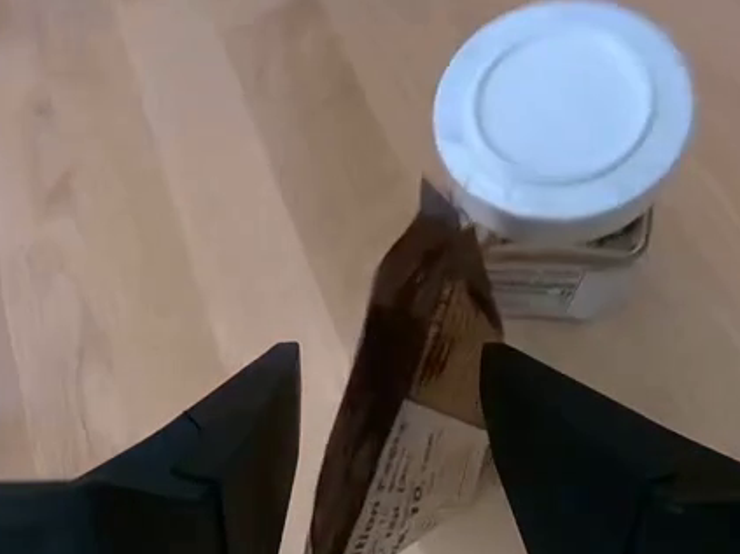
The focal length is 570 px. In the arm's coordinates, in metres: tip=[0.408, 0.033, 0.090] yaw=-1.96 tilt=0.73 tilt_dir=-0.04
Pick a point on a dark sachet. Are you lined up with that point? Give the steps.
Dark sachet: pixel (401, 418)
Spot straight below the gripper: (394, 374)
Error right in the picture ≈ 0.004 m
Error up in the picture ≈ -0.009 m
Picture right, in the arm's axes = (cos(yaw), sin(yaw)) = (cos(-1.96), sin(-1.96)) = (-0.379, -0.925)
Picture up, in the arm's axes = (-sin(yaw), cos(yaw)) = (0.925, -0.379)
Move = error right × picture right + error up × picture up = 0.004 × (-0.379, -0.925) + (-0.009) × (0.925, -0.379) = (-0.010, 0.000) m
Target = tip + move = (0.408, 0.033) + (-0.010, 0.000) = (0.398, 0.033) m
Distance to move = √((-0.010)² + 0.000²) = 0.010 m
Lined up (within 0.02 m)? 0.010 < 0.02, so yes
